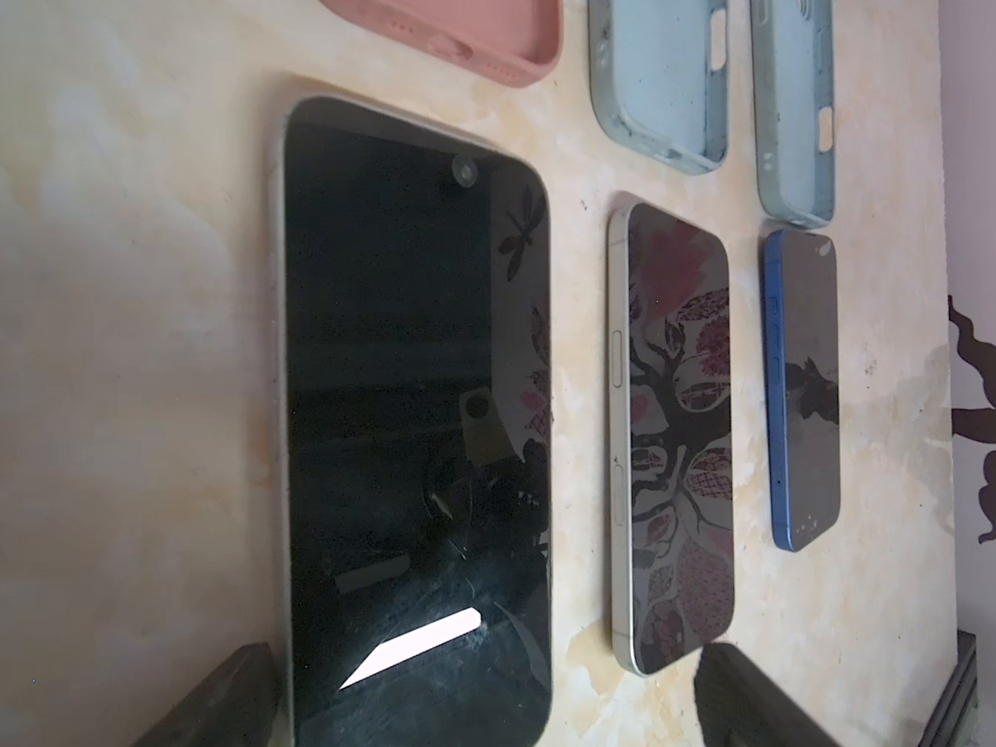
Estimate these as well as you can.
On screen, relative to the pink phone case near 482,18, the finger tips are lower.
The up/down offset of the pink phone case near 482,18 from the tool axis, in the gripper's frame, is 4.4 in up.
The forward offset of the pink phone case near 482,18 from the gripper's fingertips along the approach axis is 3.9 in.
